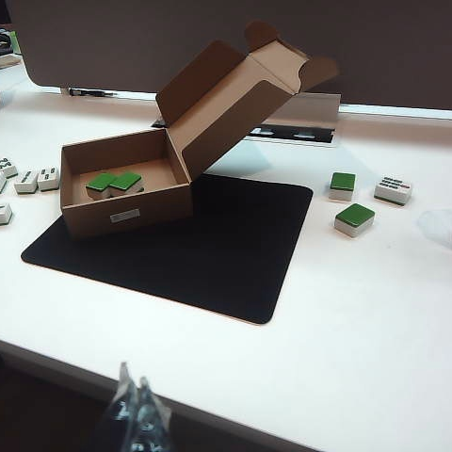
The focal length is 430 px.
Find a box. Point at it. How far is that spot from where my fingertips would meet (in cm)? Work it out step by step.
Where the fingertips would meet: at (135, 391), depth: about 9.6 cm
Box: at (228, 89), depth: about 69.4 cm
Ahead = object depth - fingertip depth = 69.4 - 9.6 = 59.8 cm
Right of the fingertips: about 9.4 cm
Down from the fingertips: about -25.5 cm
Straight-line distance = sqrt(ahead^2 + right^2 + down^2) = sqrt(59.8^2 + 9.4^2 + (-25.5)^2) = 65.7 cm
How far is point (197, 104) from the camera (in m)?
0.739
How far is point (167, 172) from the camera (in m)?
0.757
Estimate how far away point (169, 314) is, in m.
0.507
